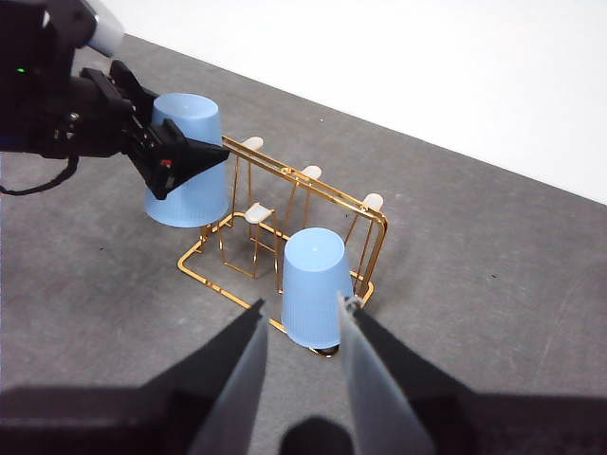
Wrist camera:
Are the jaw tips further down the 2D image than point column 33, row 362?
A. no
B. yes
A
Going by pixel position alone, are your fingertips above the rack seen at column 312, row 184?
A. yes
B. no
B
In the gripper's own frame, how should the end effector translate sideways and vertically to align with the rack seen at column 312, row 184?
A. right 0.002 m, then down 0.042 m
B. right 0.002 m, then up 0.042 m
A
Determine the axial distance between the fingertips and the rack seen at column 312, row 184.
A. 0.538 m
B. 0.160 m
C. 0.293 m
C
